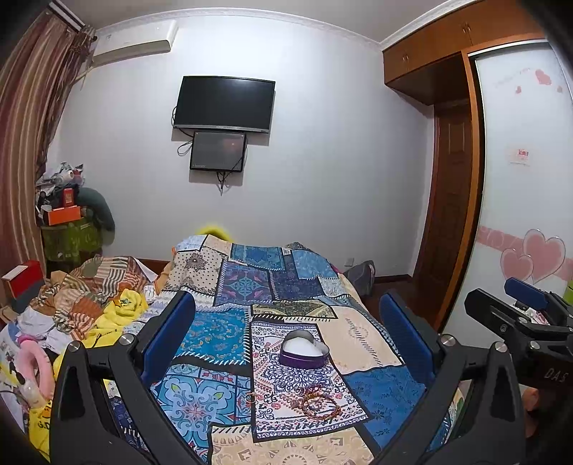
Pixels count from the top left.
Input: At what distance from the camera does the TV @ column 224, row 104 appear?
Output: around 1.37 meters
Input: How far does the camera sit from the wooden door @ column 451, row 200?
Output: around 1.63 meters
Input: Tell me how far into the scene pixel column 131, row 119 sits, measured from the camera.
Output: around 1.27 meters
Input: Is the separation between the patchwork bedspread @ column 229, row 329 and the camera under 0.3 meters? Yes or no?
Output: no
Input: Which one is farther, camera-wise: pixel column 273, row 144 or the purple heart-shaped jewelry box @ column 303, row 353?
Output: pixel column 273, row 144
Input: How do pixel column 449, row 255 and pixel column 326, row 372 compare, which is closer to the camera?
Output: pixel column 326, row 372
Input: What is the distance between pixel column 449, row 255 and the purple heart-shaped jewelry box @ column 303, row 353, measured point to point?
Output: around 1.91 meters
